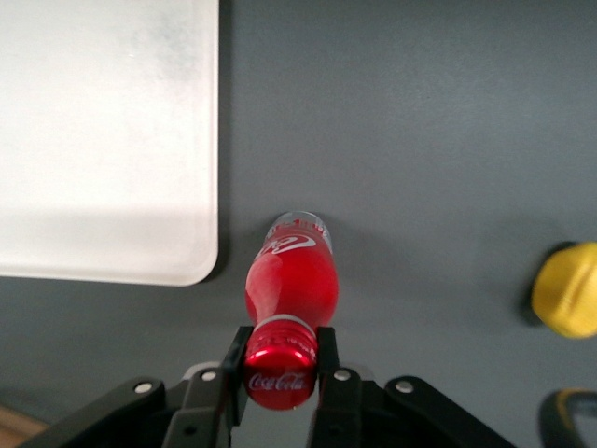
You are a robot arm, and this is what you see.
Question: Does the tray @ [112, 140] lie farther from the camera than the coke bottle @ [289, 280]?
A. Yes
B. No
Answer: A

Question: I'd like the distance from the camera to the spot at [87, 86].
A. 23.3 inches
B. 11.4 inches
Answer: B

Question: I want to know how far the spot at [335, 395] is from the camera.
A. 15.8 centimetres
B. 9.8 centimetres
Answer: B

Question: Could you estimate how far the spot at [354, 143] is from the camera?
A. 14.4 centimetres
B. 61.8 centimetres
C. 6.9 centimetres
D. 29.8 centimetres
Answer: D

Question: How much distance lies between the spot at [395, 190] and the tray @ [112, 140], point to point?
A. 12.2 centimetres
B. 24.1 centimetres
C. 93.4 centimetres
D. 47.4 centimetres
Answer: B

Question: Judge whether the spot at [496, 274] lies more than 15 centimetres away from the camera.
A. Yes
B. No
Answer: A

